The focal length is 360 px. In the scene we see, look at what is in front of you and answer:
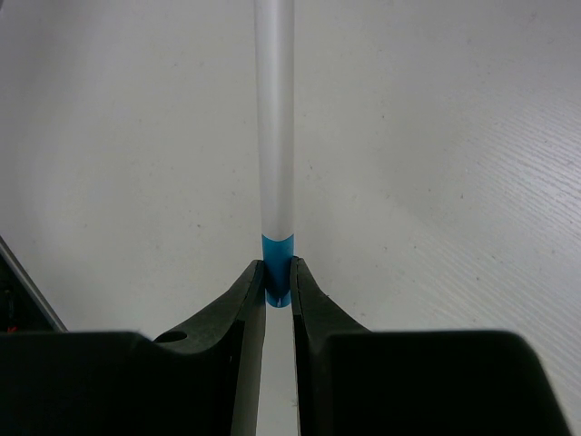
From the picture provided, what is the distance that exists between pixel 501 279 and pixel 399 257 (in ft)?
0.22

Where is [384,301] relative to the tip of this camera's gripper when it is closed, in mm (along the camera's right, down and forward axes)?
(73, 40, 116)

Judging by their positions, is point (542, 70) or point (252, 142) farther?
point (252, 142)

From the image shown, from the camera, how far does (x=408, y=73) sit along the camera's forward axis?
0.26 meters

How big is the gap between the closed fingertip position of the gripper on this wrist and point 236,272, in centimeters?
17.9

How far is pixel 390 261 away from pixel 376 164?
7.2 cm

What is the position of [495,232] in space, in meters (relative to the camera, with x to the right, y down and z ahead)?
(0.134, 0.008, 0.235)

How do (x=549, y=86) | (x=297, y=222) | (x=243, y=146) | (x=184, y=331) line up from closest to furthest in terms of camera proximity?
(x=184, y=331) < (x=549, y=86) < (x=297, y=222) < (x=243, y=146)

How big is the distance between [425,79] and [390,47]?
0.120ft

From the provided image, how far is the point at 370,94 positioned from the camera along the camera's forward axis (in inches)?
10.67

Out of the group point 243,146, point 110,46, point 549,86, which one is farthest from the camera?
point 110,46

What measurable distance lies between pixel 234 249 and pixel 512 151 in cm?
22.6

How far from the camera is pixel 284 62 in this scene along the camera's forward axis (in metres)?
0.12

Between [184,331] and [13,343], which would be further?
[184,331]

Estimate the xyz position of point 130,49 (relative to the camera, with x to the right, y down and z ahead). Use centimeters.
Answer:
(-17.4, -18.3, 38.0)

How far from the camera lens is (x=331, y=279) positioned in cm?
28.2

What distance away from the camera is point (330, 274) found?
28.3cm

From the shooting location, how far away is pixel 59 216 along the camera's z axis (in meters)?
0.43

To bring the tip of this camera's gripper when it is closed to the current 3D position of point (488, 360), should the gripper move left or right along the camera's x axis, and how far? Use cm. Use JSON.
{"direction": "right", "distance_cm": 2.3}

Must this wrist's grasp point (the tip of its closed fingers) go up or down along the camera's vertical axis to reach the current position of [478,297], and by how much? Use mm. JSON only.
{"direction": "down", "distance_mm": 32}

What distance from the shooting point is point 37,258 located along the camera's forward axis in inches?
17.55

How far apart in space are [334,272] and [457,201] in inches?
4.07

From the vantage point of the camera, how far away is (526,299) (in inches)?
8.94

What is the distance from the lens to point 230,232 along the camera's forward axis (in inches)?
12.72

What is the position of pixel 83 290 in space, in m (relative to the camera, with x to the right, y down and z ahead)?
(-0.239, 0.080, 0.408)

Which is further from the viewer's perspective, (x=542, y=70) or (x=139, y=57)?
(x=139, y=57)

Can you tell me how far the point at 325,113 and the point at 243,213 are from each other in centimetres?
11.0
